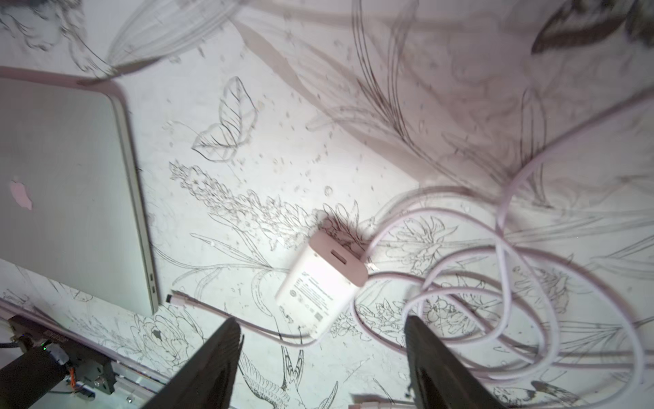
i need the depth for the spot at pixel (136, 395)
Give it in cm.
34.3 centimeters

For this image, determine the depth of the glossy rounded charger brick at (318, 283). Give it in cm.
15.5 centimeters

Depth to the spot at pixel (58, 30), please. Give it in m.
0.181 meters

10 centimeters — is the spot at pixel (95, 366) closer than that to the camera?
No

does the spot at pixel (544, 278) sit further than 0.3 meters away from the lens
No

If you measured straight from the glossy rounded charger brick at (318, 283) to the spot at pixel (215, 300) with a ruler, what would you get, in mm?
137 millimeters

